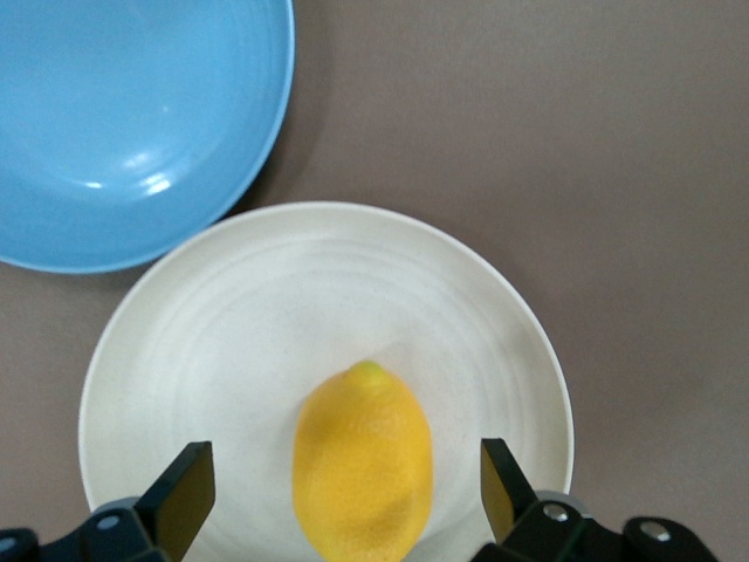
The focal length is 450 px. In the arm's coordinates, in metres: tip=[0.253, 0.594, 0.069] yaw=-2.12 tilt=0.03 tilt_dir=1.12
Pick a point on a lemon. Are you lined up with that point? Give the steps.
Lemon: at (362, 463)
Going straight down, the gripper lands at: (353, 415)
Offset right in the picture ≈ 0.004 m
Offset up in the picture ≈ -0.018 m
Picture right, in the arm's axes = (cos(yaw), sin(yaw)) = (cos(-2.12), sin(-2.12)) = (-0.522, -0.853)
Picture up, in the arm's axes = (-sin(yaw), cos(yaw)) = (0.853, -0.522)
Move = offset right · picture right + offset up · picture up = 0.004 · (-0.522, -0.853) + (-0.018) · (0.853, -0.522) = (-0.017, 0.006) m
Goal = tip + move = (0.253, 0.594) + (-0.017, 0.006) = (0.236, 0.600) m
Distance to move = √((-0.017)² + 0.006²) = 0.018 m
Lined up (within 0.02 m)? 0.018 < 0.02, so yes
